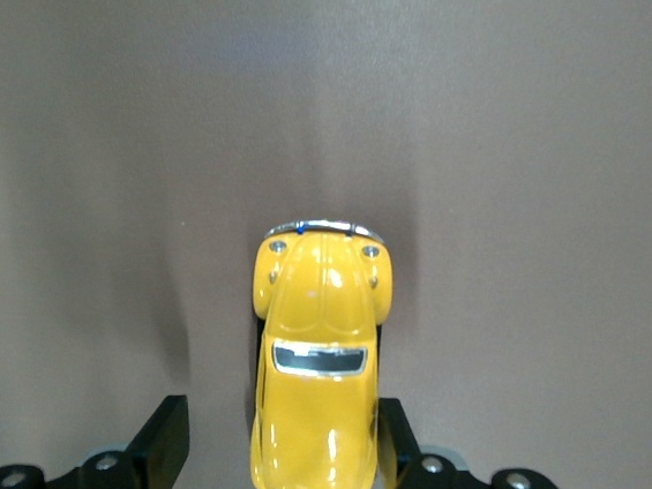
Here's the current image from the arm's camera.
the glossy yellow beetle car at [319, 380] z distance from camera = 13.6 cm
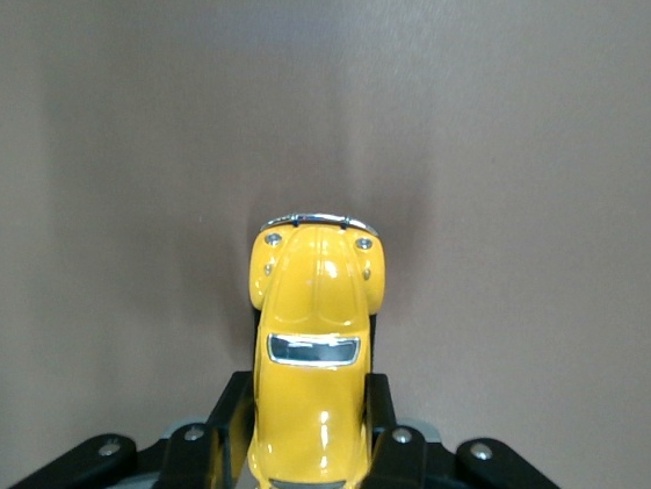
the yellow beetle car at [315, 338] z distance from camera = 14.5 cm
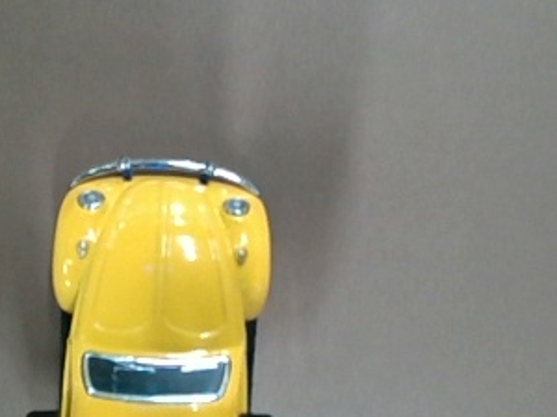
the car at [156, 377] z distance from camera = 14.1 cm
